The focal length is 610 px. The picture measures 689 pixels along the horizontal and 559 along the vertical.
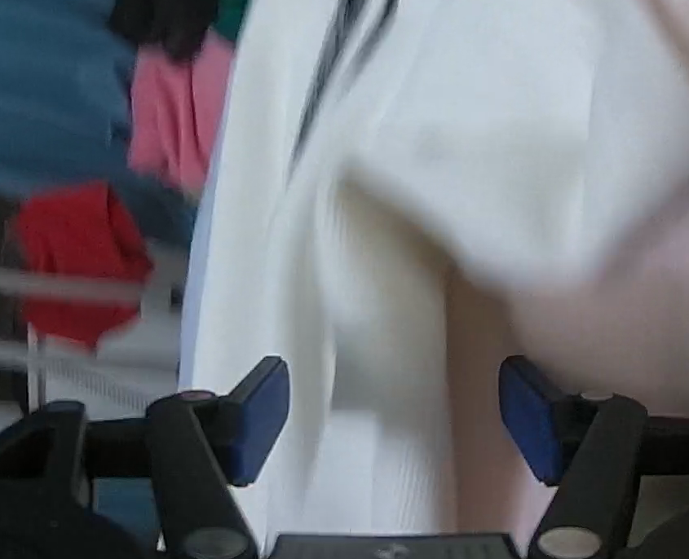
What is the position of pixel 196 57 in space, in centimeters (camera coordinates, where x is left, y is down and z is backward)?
(30.0, -43.3, -112.1)

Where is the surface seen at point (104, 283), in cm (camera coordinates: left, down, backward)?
(50.4, 1.4, -120.8)

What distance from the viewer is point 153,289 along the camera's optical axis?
4.147 feet

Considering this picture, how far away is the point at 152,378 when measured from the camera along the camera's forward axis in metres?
1.77

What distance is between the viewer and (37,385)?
1.68 m

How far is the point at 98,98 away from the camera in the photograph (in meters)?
1.37

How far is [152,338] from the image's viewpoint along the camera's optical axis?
1724 mm

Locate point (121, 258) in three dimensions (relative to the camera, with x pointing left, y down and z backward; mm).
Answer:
(466, -38, -1211)

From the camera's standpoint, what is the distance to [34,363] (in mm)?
1001

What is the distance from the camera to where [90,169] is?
1408 millimetres

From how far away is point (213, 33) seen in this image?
1.05 metres

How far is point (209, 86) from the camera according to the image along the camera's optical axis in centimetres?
108.5
